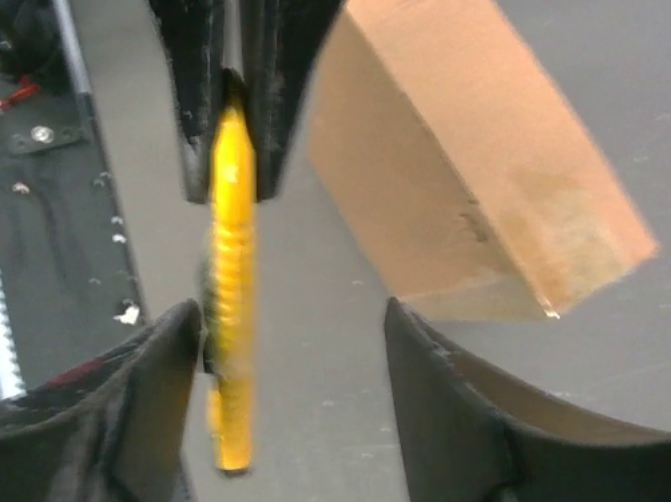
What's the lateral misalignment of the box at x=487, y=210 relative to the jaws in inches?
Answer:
3.3 inches to the right or so.
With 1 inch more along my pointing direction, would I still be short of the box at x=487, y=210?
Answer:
yes
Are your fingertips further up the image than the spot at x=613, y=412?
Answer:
Yes.
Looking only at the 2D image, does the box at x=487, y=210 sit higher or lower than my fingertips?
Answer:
In the 2D image, the box at x=487, y=210 appears higher than the fingertips.
